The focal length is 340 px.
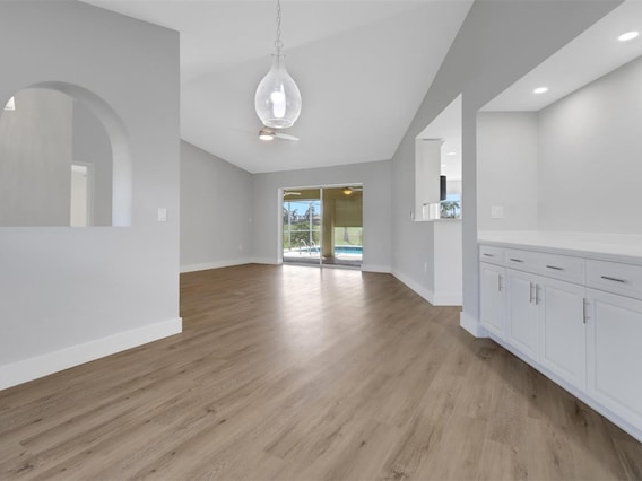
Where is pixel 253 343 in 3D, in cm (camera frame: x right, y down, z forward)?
(-58, 90, 295)

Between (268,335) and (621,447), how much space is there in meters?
2.49

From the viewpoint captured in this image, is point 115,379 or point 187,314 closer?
point 115,379

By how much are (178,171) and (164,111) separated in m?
0.55

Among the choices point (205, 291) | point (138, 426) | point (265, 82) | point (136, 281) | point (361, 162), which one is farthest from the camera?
point (361, 162)

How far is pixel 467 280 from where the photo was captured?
3293mm

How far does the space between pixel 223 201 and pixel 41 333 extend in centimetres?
641

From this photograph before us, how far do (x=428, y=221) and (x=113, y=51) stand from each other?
374cm

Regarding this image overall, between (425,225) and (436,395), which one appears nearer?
(436,395)

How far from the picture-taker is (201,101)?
18.5 feet

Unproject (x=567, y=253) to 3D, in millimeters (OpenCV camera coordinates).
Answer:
(1423, 75, 1903)

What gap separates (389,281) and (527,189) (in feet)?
11.2

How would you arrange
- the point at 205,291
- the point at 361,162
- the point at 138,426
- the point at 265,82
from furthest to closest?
the point at 361,162 > the point at 205,291 > the point at 265,82 > the point at 138,426

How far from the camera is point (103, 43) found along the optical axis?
2713 mm

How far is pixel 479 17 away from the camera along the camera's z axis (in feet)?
9.86

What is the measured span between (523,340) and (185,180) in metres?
7.22

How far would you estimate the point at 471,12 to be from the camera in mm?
3170

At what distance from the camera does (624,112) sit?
2.23 m

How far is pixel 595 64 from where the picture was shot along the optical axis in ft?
7.24

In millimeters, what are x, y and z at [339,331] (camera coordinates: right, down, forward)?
(184, 882, 3262)

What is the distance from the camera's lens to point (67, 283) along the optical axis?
2.51 m

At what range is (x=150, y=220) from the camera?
3.07 m

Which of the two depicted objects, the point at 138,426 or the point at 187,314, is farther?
the point at 187,314
